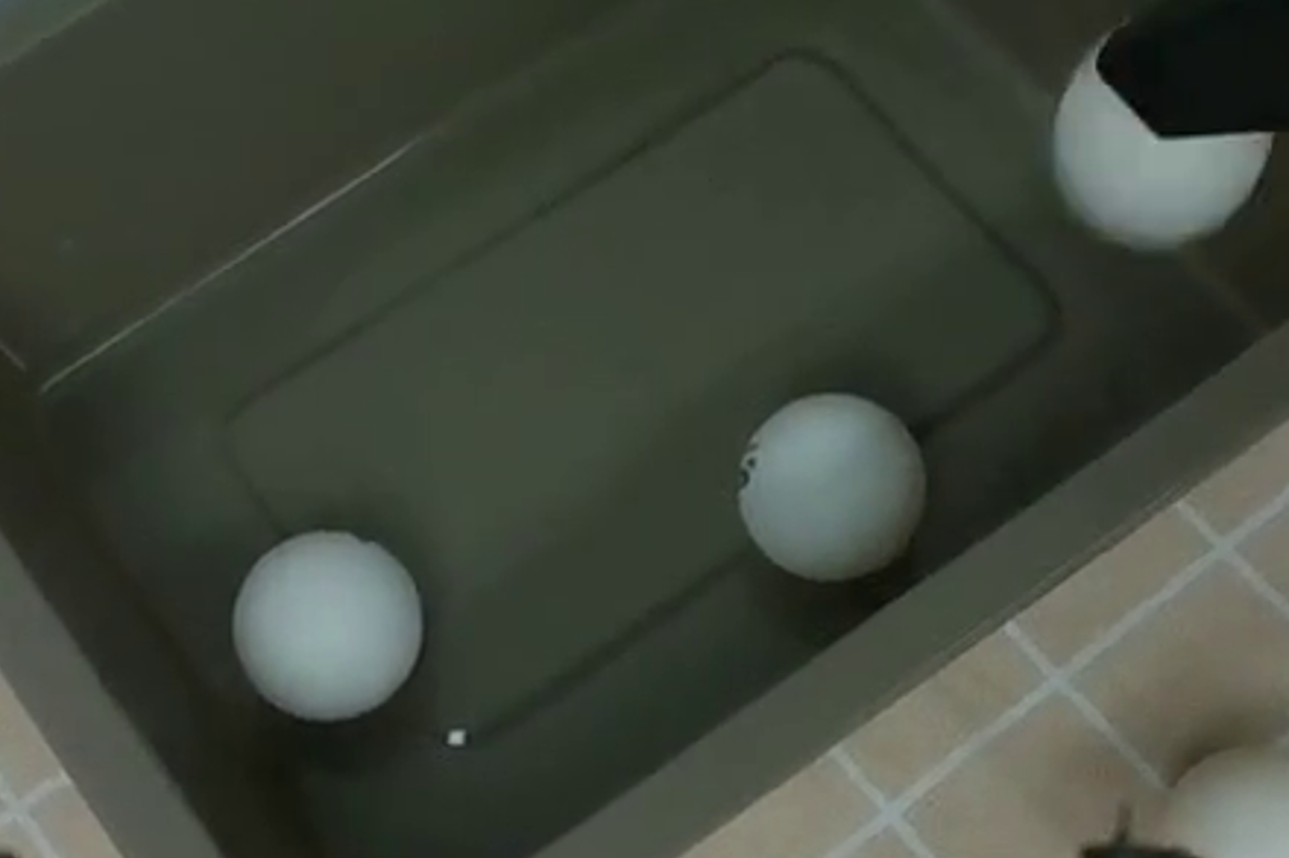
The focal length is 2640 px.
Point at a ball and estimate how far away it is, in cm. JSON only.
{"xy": [323, 625], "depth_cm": 53.8}
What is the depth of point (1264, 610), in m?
0.566
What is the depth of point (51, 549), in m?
0.538
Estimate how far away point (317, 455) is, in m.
0.597
